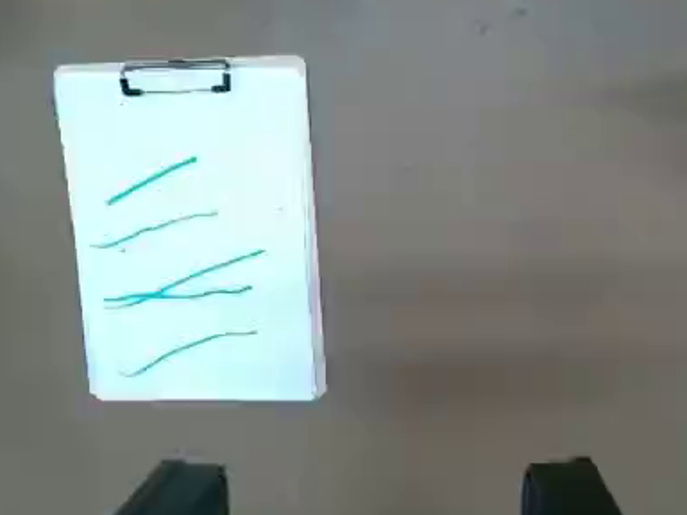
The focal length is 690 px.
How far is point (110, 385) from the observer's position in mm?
683

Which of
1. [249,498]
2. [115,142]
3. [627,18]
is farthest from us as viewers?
[249,498]

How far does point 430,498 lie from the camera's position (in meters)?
0.660

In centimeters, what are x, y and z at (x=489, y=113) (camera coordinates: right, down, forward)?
(12.5, -12.4, 58.3)

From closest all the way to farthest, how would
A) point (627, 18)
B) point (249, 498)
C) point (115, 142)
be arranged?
1. point (627, 18)
2. point (115, 142)
3. point (249, 498)

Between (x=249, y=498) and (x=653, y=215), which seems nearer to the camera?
(x=653, y=215)

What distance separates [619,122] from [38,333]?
565 millimetres

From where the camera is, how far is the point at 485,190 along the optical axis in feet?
1.957

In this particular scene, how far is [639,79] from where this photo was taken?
559 mm

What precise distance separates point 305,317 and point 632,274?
298 millimetres

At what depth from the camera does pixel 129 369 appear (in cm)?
67.7

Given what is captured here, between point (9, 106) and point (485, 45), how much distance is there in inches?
16.58

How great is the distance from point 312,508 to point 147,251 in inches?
11.47

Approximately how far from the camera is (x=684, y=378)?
1.974 feet

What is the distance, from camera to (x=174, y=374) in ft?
2.203

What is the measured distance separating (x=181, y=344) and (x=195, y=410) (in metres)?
0.067

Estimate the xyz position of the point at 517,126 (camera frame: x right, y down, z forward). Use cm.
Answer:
(15.0, -11.3, 58.2)

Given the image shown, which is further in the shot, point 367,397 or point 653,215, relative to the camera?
point 367,397

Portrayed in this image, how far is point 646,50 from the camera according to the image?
0.553 meters

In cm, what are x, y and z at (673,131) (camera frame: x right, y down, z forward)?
(28.2, -10.8, 56.2)

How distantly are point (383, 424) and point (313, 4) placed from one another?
0.382 metres

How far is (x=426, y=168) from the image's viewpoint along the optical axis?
23.65 inches
